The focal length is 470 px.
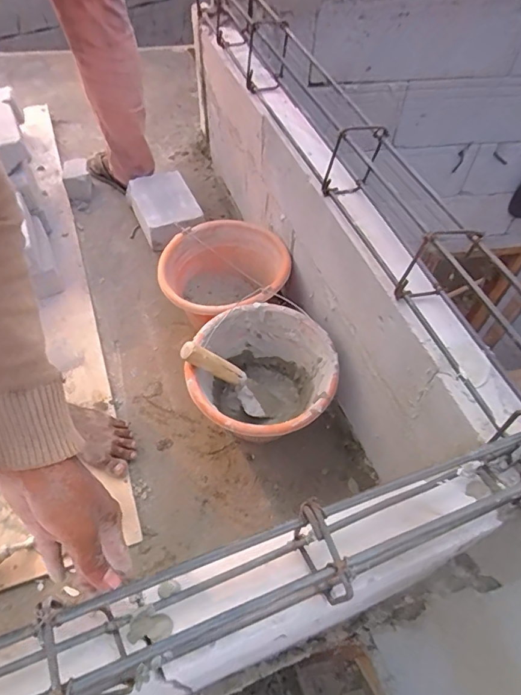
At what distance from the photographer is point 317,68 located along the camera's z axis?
0.80 m

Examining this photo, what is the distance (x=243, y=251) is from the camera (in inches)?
39.08

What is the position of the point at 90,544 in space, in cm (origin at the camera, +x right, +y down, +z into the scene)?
(-13.4, 15.5, 35.9)

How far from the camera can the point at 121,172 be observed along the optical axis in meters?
1.18

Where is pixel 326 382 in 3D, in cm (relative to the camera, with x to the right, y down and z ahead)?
(11.1, 6.0, 78.3)

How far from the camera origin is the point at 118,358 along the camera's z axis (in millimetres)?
975

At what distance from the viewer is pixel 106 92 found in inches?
42.20

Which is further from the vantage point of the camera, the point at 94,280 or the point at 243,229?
the point at 94,280

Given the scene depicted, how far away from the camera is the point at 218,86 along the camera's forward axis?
1.10 m

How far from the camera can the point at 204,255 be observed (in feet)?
3.34

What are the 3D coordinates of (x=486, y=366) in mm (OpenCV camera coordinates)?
(276, 24, 567)

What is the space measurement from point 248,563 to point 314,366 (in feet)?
1.51

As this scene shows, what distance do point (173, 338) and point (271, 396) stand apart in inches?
10.08

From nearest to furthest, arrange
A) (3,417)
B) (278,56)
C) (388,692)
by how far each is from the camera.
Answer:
(3,417) → (278,56) → (388,692)

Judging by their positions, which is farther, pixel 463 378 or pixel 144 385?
pixel 144 385

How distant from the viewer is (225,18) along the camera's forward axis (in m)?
1.07

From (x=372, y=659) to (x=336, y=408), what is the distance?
0.64m

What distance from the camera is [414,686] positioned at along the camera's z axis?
944 mm

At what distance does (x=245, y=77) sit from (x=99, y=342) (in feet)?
2.00

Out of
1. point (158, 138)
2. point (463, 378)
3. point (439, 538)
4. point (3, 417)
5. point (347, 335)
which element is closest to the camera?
point (3, 417)

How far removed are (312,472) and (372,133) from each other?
1.806 ft

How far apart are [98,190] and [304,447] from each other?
0.89 m

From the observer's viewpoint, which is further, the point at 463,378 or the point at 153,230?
the point at 153,230
